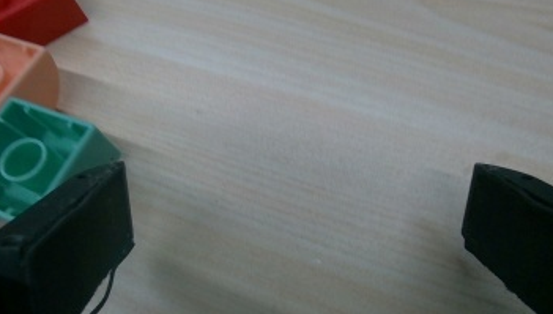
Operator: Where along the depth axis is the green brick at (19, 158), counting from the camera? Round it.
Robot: 0.10 meters
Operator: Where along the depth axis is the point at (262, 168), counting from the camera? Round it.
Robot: 0.12 meters
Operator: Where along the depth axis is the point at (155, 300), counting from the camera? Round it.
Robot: 0.10 meters
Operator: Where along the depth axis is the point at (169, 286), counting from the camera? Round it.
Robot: 0.10 meters
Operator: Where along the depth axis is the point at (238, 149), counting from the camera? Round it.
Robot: 0.12 meters
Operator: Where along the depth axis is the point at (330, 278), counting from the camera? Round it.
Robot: 0.10 meters
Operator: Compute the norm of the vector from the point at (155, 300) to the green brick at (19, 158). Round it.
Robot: 0.06 meters
